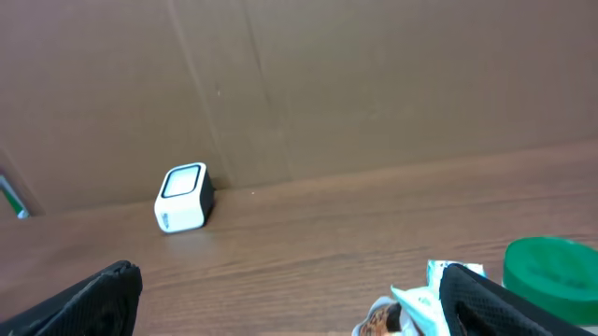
Question: Left of the end effector or right of it, where's the green lid?
A. right B. left
Answer: A.

Question: Forward distance along the gripper's axis, fingertips to the green lid?
A. 1.8 inches B. 3.9 inches C. 0.9 inches D. 8.4 inches
Answer: B.

